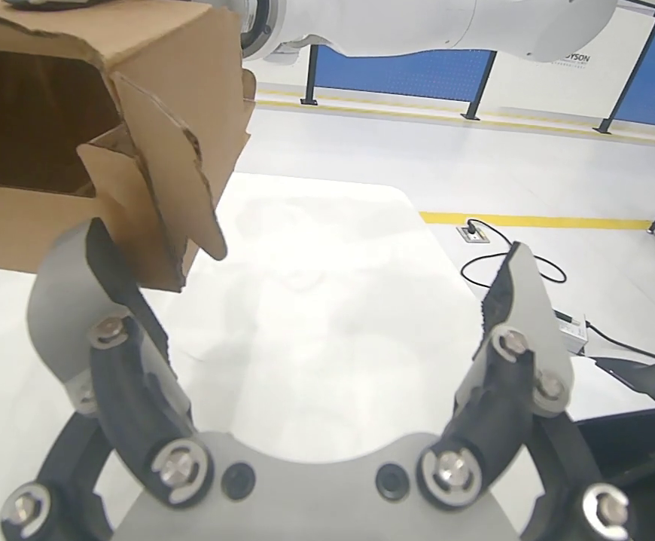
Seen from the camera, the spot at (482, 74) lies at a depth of 295.0 cm.
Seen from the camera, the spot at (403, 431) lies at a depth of 28.7 cm.
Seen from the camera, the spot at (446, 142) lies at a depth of 261.4 cm.
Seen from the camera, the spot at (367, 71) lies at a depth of 288.8 cm.
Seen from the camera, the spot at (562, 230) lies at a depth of 184.1 cm.
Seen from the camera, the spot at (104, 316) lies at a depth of 8.1 cm.
